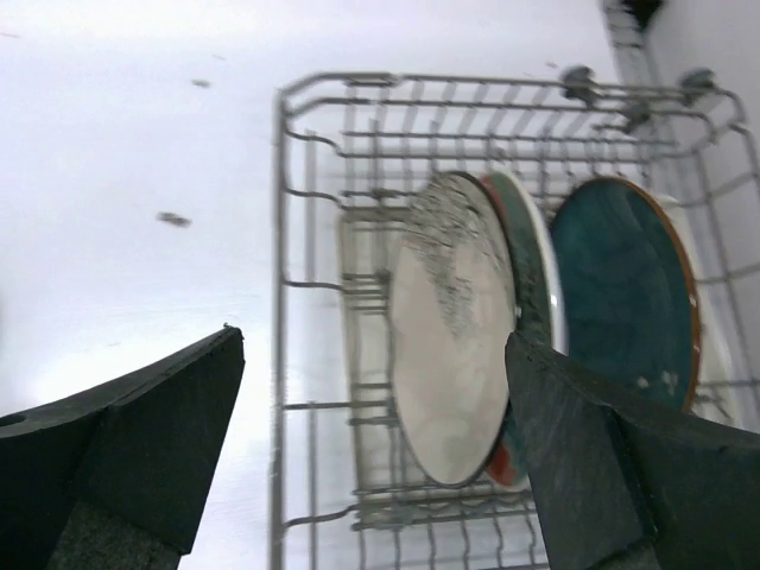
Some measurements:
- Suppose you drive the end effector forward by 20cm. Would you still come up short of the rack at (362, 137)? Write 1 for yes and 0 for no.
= 1
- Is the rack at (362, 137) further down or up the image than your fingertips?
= up
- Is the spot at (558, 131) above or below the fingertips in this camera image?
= above
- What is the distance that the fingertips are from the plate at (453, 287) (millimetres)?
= 191
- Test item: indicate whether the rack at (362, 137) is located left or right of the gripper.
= left
